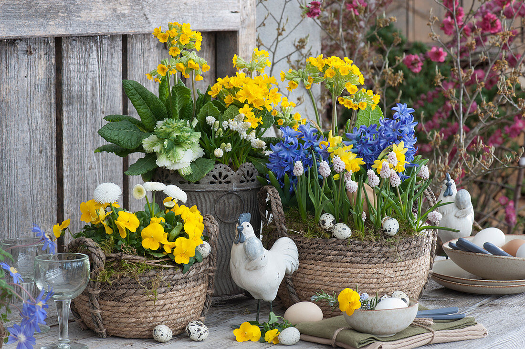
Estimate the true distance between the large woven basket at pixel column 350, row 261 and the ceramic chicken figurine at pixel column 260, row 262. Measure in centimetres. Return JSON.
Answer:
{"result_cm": 15.7}
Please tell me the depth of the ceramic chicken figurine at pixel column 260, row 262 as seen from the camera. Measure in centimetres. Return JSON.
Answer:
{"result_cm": 123.6}
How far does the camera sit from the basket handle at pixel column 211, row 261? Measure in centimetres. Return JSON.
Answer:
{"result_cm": 130.1}
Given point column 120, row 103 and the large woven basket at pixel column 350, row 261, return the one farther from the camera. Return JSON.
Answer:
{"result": "point column 120, row 103"}
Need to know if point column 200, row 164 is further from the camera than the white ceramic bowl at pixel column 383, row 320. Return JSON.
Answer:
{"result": true}
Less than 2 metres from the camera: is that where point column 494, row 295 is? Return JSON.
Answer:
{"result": true}
